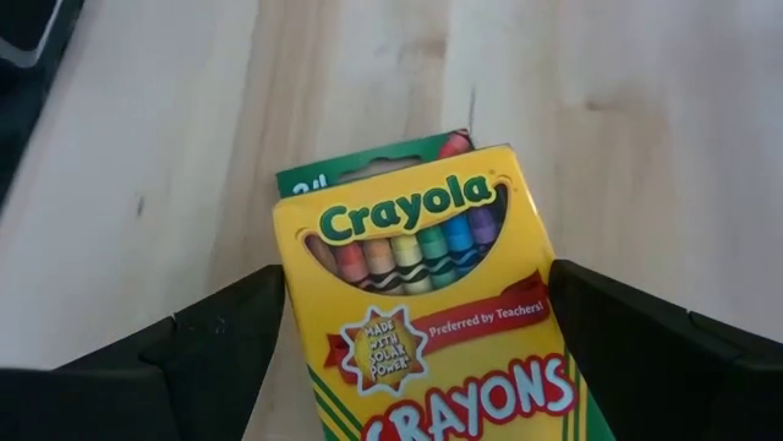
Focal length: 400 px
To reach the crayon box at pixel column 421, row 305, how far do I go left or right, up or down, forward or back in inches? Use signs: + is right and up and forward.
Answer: [-0.1, -0.1, -0.3]
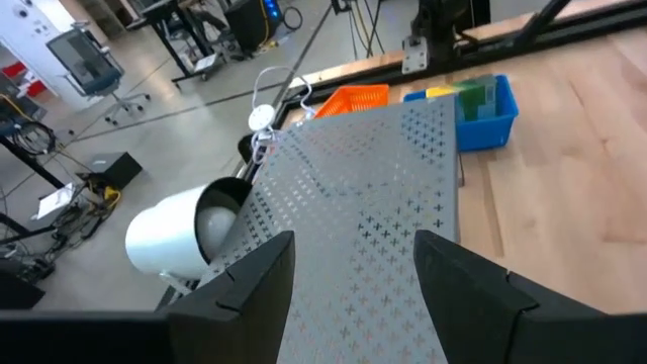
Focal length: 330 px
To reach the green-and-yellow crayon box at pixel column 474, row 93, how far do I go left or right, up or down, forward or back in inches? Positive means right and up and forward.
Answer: [7.9, 0.8, 15.3]
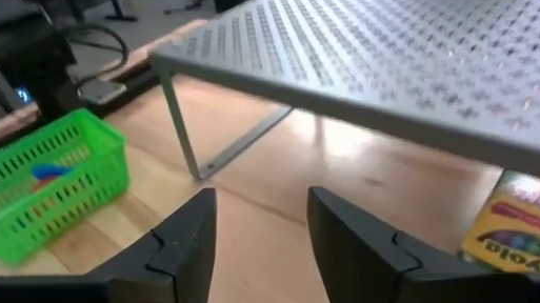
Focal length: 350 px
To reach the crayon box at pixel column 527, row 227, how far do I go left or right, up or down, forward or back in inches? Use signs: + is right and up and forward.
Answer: [6.5, -2.4, 3.2]
